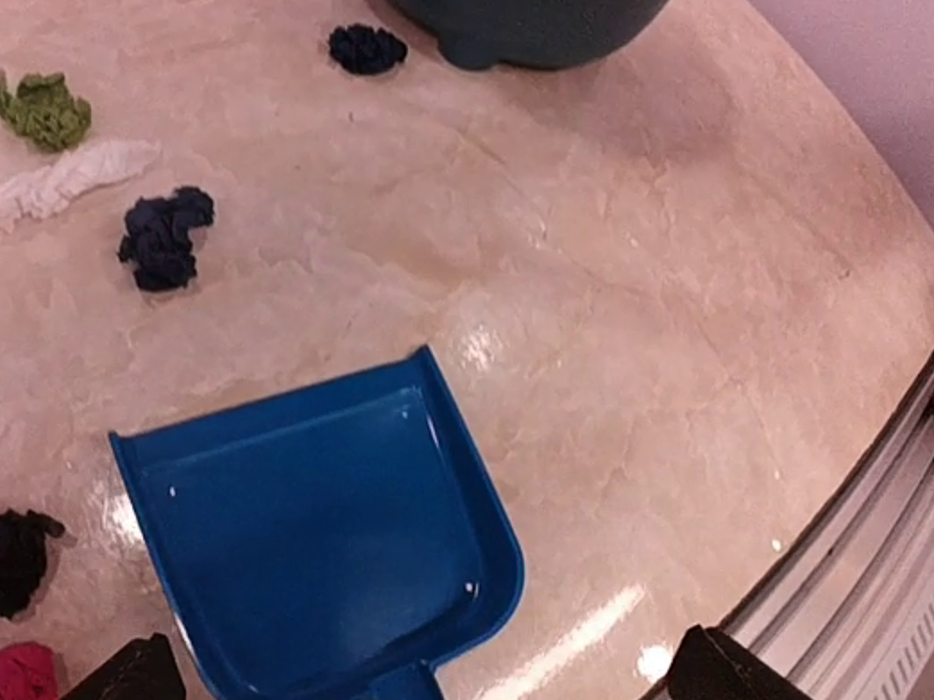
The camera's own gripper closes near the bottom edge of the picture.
1. Quick one: lateral offset from the jaws to the blue dustpan at pixel (333, 548), in centimetres?
3.0 centimetres to the left
2. How far left/right, up/down and in/out from the fingertips is the dark blue scrap at pixel (158, 222), in centimetres?
10.0 centimetres to the left / 3.6 centimetres up / 16.5 centimetres forward
3. Tell me whether the jaws would still fall short of the green scrap at pixel (43, 111) once pushed 30 centimetres along their axis. (Y/N)
N
4. which direction should the robot hand go, and how much, to face the green scrap at pixel (43, 111) straight on
Give it in centimetres.
16.2 centimetres to the left / 8.5 centimetres up
5. The blue dustpan at pixel (333, 548): how far in front of the fingers, along the direction the hand points, in centimetres?
Around 10.2 centimetres
